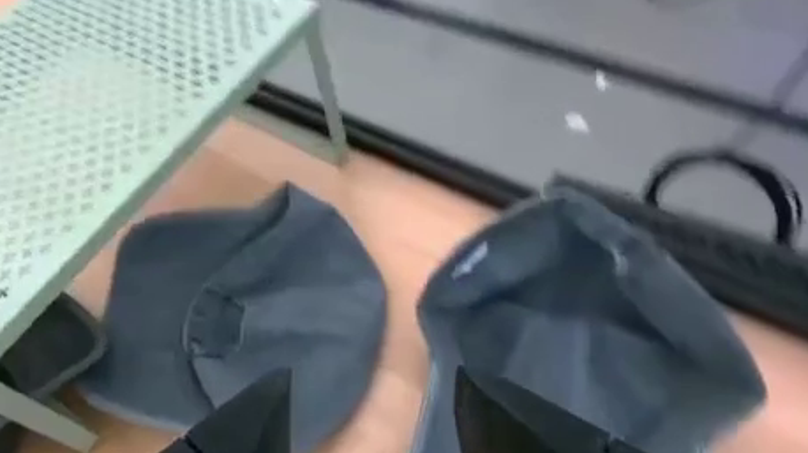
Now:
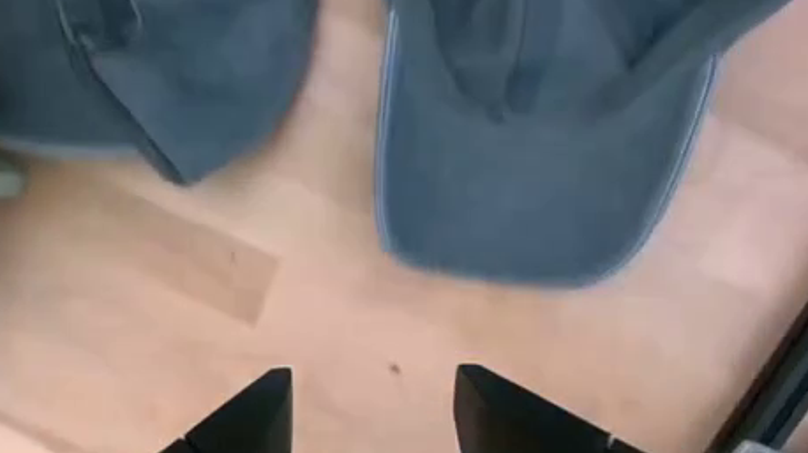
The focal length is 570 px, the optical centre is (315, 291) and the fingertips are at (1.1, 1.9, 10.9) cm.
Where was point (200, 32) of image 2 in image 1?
[283, 358]
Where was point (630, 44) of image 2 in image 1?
[628, 429]
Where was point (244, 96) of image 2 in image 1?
[306, 409]
